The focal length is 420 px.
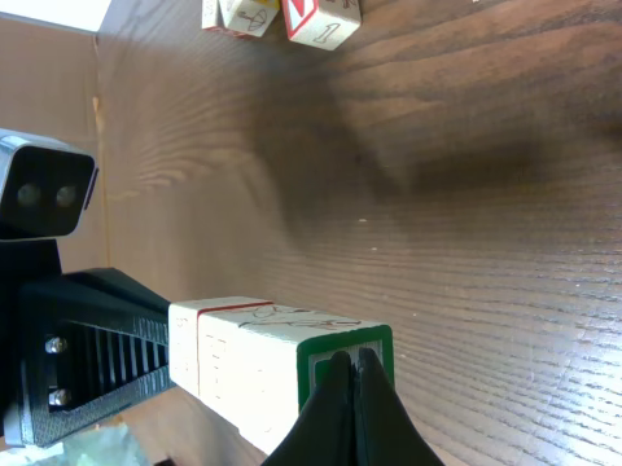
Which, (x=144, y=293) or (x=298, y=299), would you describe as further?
(x=298, y=299)

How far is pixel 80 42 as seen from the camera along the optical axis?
2.845ft

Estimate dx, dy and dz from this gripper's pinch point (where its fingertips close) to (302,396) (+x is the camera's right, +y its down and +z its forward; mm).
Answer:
(-9, 3, 3)

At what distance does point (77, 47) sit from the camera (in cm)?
86.5

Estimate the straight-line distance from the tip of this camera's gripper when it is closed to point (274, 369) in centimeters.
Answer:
1.9

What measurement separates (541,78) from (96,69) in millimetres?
941

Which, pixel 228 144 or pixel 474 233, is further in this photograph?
pixel 228 144

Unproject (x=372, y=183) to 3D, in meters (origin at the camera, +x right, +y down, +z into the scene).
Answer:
(0.034, -0.027, 0.225)

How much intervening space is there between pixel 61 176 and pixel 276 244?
0.15 m

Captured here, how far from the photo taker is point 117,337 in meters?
0.17

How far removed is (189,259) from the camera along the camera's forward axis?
47.9 cm

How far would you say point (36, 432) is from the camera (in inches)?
6.79

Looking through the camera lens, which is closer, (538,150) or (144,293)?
(538,150)

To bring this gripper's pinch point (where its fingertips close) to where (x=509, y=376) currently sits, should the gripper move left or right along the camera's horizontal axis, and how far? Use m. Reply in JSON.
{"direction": "right", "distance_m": 0.073}

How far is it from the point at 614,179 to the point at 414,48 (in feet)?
0.36

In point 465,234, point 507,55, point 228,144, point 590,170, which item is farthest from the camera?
point 228,144

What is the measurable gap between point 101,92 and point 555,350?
0.91m

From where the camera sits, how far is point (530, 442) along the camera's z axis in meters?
0.16

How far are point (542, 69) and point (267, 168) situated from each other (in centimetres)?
20.9

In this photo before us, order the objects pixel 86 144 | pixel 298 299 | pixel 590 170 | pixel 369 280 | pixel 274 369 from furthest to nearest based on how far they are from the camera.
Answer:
1. pixel 86 144
2. pixel 298 299
3. pixel 369 280
4. pixel 590 170
5. pixel 274 369

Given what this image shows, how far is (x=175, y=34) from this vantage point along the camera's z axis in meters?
0.47

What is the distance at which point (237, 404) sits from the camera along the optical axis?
0.392 ft

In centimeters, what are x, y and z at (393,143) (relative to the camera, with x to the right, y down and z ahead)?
(4.2, -4.6, 21.0)

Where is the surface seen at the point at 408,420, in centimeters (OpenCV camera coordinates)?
(1.5, 2.8, 6.3)

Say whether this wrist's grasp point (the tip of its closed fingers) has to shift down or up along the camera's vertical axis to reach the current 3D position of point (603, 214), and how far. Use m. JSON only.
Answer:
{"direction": "up", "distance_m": 0.041}

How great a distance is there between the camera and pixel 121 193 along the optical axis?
754 mm

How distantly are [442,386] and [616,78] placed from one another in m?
0.14
